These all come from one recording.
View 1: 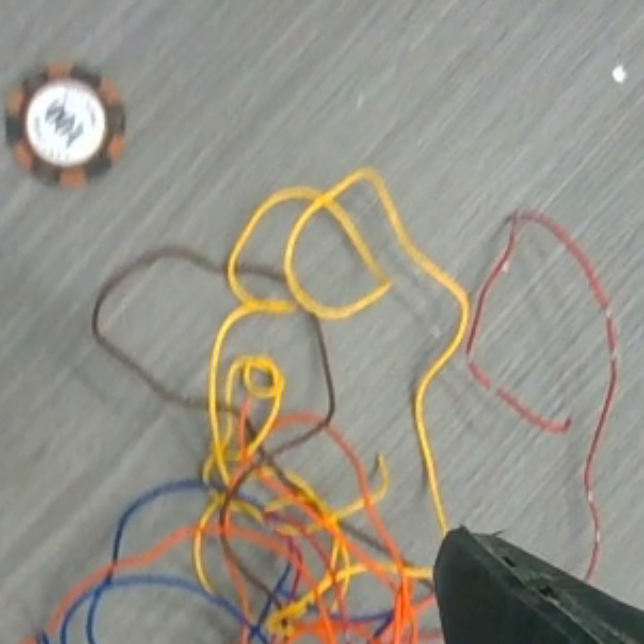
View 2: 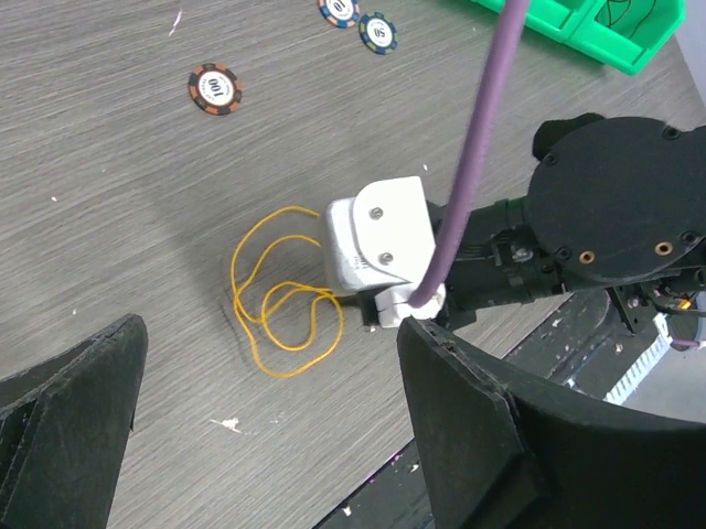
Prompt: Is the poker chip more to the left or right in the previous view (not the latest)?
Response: Left.

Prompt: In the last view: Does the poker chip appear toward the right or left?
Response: Left.

